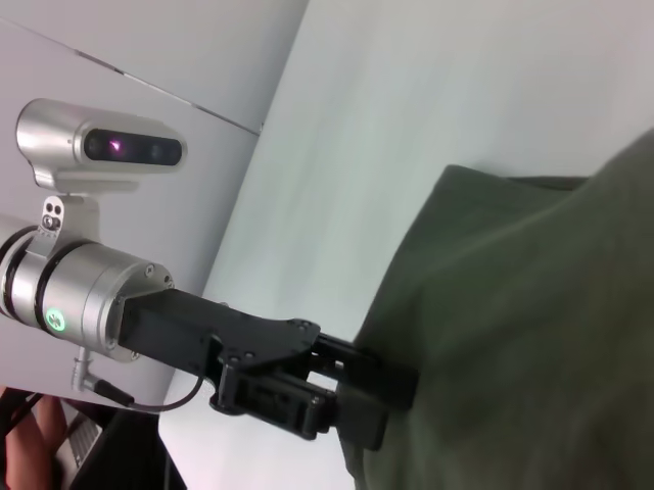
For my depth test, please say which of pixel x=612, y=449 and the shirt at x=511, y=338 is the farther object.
The shirt at x=511, y=338 is further.

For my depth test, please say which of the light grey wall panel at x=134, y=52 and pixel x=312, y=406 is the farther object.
The light grey wall panel at x=134, y=52 is further.

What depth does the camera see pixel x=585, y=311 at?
That's 28.3 centimeters.

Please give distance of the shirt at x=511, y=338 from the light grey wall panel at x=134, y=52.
It's about 65.7 centimeters.

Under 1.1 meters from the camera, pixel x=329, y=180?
Yes.

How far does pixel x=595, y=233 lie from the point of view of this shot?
Somewhere near 29.1 centimeters.

